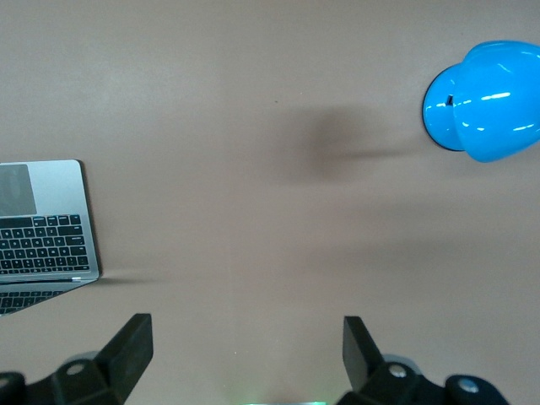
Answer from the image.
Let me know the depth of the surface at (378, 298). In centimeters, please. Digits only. 60.6
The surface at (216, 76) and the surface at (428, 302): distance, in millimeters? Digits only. 554
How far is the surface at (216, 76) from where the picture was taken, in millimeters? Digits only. 518
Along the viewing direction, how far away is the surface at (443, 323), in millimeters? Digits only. 621
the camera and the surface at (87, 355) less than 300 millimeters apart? No
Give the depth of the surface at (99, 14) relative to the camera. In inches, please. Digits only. 19.5
